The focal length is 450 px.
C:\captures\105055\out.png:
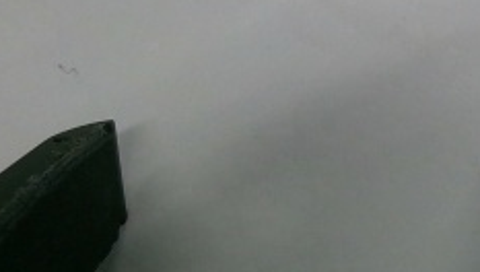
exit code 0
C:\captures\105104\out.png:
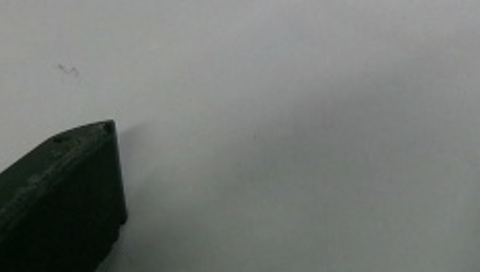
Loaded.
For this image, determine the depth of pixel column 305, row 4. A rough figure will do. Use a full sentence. Seen from the camera, pixel column 305, row 4 lies at a depth of 122 mm.
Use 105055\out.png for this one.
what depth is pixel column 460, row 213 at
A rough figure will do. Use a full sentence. The z-distance from the camera to pixel column 460, row 213 is 97 mm.
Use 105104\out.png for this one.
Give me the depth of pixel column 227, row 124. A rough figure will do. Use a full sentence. Measured from the camera, pixel column 227, row 124 is 112 mm away.
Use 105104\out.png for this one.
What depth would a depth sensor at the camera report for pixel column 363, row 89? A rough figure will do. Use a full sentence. The distance between the lens and pixel column 363, row 89 is 110 mm.
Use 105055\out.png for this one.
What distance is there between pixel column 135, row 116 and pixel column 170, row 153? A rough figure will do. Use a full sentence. A straight line from pixel column 135, row 116 to pixel column 170, row 153 would be 14 mm long.
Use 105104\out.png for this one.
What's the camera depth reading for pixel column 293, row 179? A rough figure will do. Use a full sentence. The distance from the camera to pixel column 293, row 179 is 105 mm.
